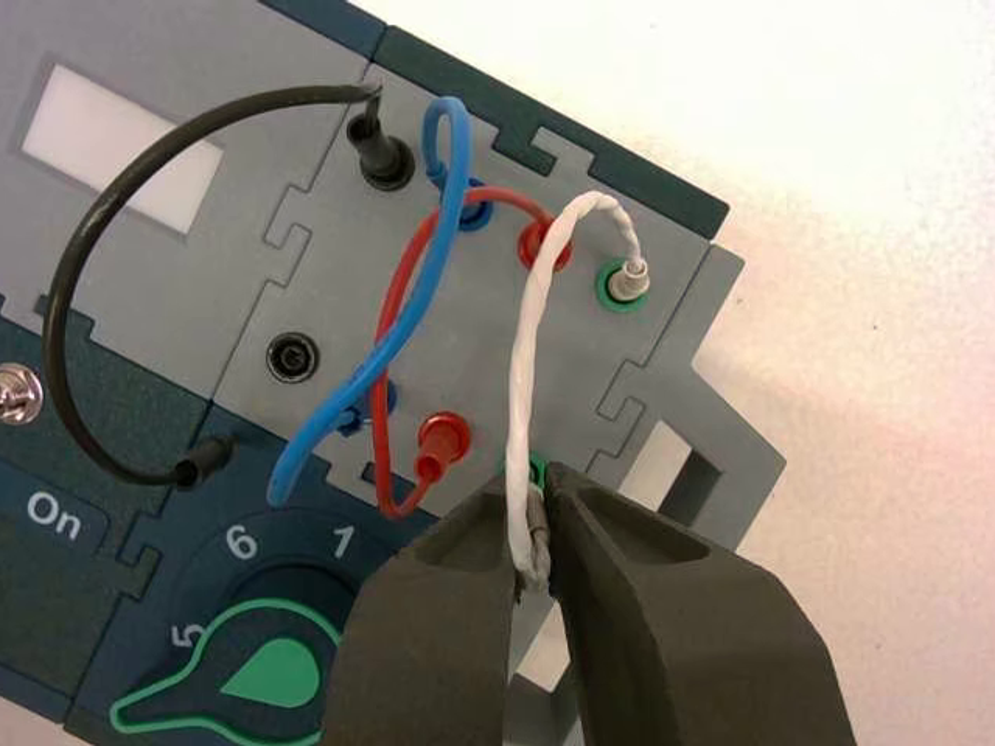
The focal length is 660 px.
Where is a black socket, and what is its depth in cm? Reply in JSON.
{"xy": [293, 350], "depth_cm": 17.6}
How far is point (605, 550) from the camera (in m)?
0.092
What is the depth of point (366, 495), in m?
0.181
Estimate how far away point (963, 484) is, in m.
0.264
